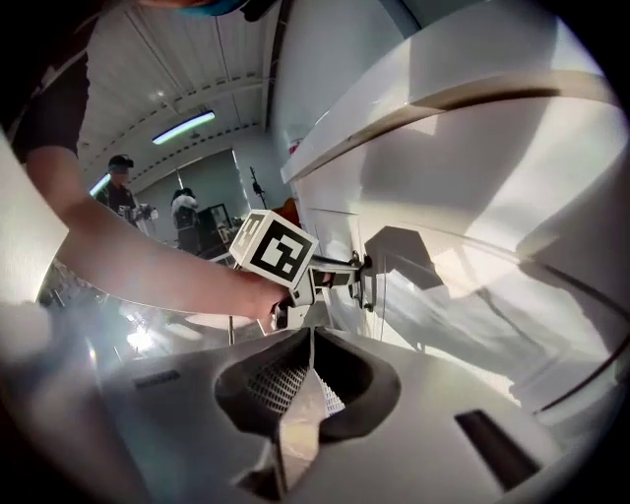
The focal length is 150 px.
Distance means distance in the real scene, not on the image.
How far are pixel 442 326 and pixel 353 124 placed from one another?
0.751ft

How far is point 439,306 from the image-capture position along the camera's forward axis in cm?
12.3

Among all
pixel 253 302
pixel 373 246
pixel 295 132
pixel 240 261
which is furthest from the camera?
pixel 295 132

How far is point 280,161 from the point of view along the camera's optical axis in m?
3.102

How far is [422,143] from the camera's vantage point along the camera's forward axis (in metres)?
0.079

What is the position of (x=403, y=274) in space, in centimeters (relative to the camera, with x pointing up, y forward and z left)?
(-2.6, 16.6, -10.8)

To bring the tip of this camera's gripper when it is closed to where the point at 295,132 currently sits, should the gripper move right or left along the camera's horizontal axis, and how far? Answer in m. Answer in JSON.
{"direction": "left", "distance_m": 0.156}

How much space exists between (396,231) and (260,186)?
13.010ft

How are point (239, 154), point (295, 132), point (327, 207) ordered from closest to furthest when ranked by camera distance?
point (327, 207), point (295, 132), point (239, 154)

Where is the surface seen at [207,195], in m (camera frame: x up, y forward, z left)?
(1.517, 3.295, 2.847)

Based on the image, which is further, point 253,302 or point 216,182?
point 216,182

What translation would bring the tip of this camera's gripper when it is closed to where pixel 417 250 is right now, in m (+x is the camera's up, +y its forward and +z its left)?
(0.055, 0.026, -0.110)

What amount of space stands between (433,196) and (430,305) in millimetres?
115

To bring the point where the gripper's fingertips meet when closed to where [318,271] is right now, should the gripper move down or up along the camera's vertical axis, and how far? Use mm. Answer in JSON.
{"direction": "up", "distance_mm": 28}

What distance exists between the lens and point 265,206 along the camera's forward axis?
361.7cm

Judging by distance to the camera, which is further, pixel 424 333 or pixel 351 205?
pixel 351 205

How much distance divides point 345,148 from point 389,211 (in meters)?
0.094

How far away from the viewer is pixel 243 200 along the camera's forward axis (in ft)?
11.728

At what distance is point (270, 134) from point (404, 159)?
4.279 meters

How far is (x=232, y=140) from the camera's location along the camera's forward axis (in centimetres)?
298.5

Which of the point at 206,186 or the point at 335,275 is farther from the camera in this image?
the point at 206,186

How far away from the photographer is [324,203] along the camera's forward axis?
31.2 centimetres

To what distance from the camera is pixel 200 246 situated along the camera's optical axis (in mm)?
2401

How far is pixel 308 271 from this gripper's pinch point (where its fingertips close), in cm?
7.9

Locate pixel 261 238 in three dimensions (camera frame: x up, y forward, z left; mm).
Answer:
(14, 143, 53)

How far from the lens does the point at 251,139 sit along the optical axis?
10.084 ft

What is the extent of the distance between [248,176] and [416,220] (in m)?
4.140
